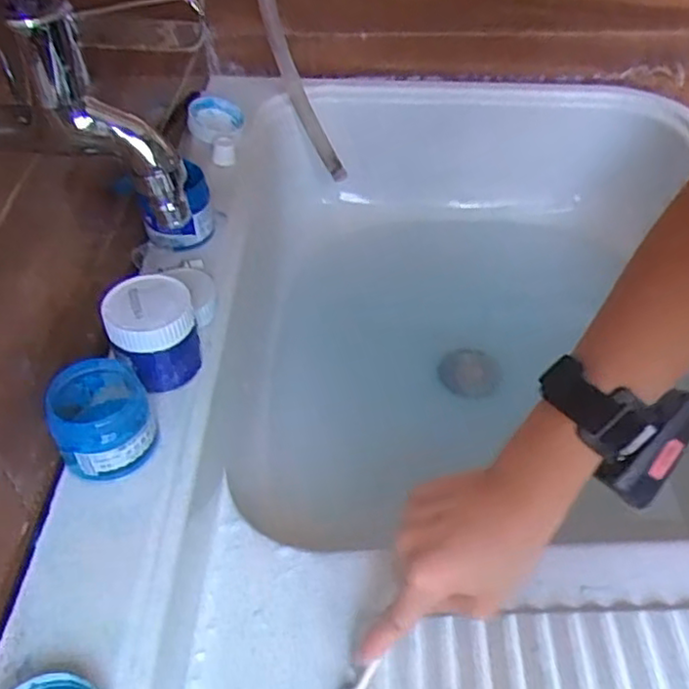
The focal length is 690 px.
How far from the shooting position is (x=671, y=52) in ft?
2.769

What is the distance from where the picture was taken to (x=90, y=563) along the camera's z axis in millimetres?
384

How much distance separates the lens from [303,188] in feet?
2.799

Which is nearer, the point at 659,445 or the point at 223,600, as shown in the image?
the point at 659,445

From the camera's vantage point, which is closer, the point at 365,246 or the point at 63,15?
the point at 63,15

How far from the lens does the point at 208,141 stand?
689mm

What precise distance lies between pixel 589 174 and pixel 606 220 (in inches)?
2.56

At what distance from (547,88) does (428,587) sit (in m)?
0.665

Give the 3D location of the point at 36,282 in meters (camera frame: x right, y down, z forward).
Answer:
(-0.192, -0.039, 0.431)

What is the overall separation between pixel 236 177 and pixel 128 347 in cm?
30.8

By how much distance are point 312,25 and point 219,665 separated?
2.200ft

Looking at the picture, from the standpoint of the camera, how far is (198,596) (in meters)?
0.452

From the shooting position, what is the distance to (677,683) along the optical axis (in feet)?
1.265

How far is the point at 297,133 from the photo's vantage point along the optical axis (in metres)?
0.829

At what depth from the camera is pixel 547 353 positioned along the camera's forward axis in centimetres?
94.5

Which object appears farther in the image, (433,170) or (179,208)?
(433,170)

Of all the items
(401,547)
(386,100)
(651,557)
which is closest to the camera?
(401,547)

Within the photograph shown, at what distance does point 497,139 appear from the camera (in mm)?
849

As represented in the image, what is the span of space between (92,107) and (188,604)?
1.039 feet

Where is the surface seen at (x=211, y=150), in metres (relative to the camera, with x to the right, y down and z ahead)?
(-0.132, -0.192, 0.686)

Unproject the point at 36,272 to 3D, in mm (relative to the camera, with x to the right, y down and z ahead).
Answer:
(-190, -44, 427)

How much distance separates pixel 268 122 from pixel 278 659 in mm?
587

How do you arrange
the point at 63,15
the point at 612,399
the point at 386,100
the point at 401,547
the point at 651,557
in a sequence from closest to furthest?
the point at 63,15, the point at 612,399, the point at 401,547, the point at 651,557, the point at 386,100
